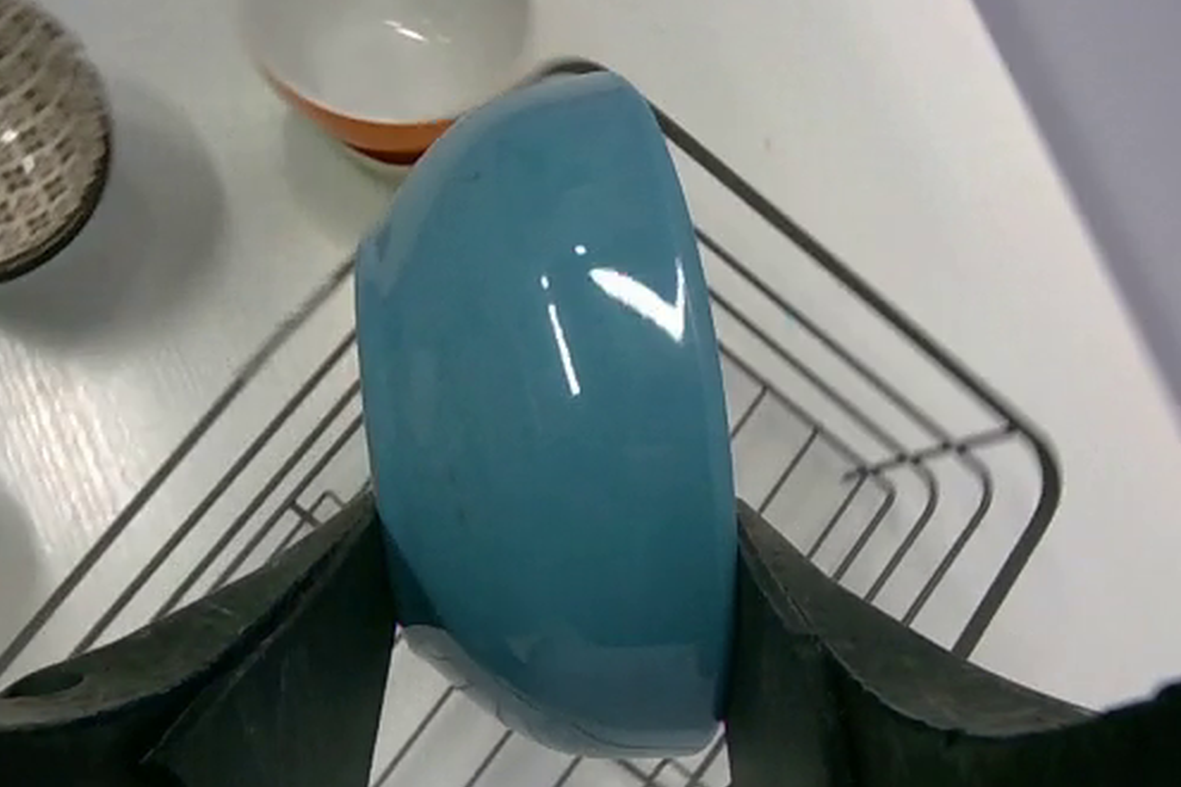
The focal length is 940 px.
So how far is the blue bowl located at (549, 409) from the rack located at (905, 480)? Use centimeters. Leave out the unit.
37.7
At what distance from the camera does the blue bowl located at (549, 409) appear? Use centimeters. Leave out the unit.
11.7
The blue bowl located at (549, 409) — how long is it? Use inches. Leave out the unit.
3.9
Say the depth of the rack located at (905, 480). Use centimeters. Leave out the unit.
45.7
